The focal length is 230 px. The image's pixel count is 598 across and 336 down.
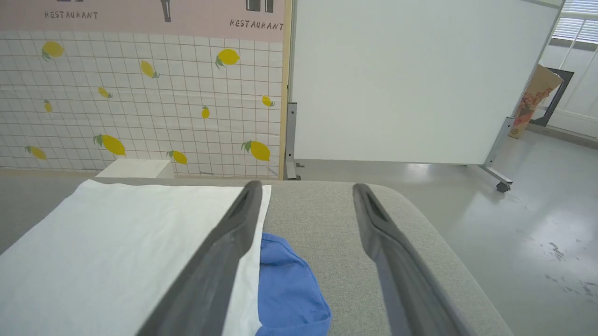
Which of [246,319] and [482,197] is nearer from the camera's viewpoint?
[246,319]

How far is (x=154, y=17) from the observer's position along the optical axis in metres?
0.719

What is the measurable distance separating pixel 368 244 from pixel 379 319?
0.811 ft

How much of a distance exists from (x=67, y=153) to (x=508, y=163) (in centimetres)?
255.8

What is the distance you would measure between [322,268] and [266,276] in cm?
7.7

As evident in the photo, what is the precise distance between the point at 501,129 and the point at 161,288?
63.11 inches

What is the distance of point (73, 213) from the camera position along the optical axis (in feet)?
1.156

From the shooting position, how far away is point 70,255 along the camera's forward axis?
287 mm

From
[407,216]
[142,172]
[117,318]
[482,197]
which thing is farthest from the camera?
[482,197]

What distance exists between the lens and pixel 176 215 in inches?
14.52

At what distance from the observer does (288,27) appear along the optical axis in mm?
770

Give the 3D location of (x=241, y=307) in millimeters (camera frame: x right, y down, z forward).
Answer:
(-61, 149, 243)

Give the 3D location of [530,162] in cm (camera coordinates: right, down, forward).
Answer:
(171.3, -4.2, 163.8)

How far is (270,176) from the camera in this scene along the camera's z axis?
41.16 inches

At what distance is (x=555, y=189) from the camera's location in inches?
52.16

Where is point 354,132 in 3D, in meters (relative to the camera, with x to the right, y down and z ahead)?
(0.278, -0.173, 1.144)

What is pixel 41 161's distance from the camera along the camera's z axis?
3.092ft

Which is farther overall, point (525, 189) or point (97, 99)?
point (525, 189)

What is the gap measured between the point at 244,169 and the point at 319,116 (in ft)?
1.402

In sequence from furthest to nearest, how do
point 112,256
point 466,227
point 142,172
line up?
point 466,227
point 142,172
point 112,256

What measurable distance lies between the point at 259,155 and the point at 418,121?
0.796 metres

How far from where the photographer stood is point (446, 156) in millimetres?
1262

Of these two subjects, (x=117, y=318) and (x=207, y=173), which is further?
(x=207, y=173)
